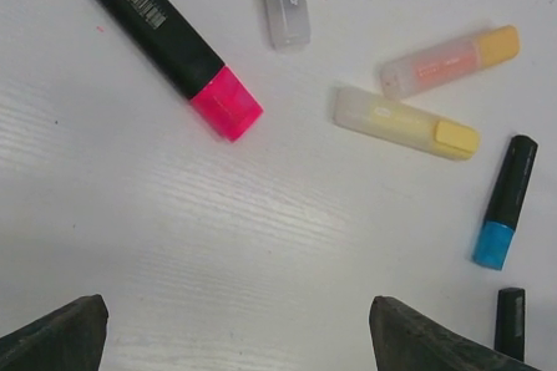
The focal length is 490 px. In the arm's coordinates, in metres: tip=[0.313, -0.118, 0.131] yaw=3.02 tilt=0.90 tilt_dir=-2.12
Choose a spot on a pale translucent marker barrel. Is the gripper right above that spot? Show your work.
Pale translucent marker barrel: pixel (295, 32)
Where the gripper would land: (139, 263)
Error right in the image ≈ 0.085 m
Error up in the image ≈ 0.125 m
Image right, in the arm's axes = (cos(yaw), sin(yaw)) = (cos(3.02), sin(3.02)) = (-0.993, 0.121)
Image up, in the arm's axes = (-sin(yaw), cos(yaw)) = (-0.121, -0.993)
Move = error right * image right + error up * image up = 0.085 * (-0.993, 0.121) + 0.125 * (-0.121, -0.993) = (-0.100, -0.114) m
Target = tip + move = (0.313, -0.118) + (-0.100, -0.114) = (0.213, -0.232) m
Length of the move = sqrt((-0.100)^2 + (-0.114)^2) = 0.152 m
Lined up (within 0.02 m)? 0.152 >= 0.02, so no
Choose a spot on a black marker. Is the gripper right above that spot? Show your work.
Black marker: pixel (509, 194)
Where the gripper would land: (139, 263)
Error right in the image ≈ 0.277 m
Error up in the image ≈ 0.037 m
Image right, in the arm's axes = (cos(yaw), sin(yaw)) = (cos(3.02), sin(3.02)) = (-0.993, 0.121)
Image up, in the arm's axes = (-sin(yaw), cos(yaw)) = (-0.121, -0.993)
Move = error right * image right + error up * image up = 0.277 * (-0.993, 0.121) + 0.037 * (-0.121, -0.993) = (-0.280, -0.003) m
Target = tip + move = (0.313, -0.118) + (-0.280, -0.003) = (0.033, -0.121) m
Length of the move = sqrt((-0.280)^2 + (-0.003)^2) = 0.280 m
Lined up (within 0.02 m)? 0.280 >= 0.02, so no
